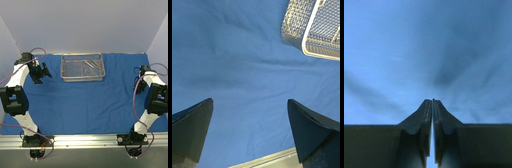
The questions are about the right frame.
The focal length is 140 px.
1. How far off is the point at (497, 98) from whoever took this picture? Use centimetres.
17.7 cm
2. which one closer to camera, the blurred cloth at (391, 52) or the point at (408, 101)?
the blurred cloth at (391, 52)
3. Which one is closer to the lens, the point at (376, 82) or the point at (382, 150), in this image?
the point at (382, 150)
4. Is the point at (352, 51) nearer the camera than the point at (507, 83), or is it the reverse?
the point at (352, 51)
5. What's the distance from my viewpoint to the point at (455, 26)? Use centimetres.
12.6 cm
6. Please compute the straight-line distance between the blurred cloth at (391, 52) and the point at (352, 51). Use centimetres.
3.9 cm
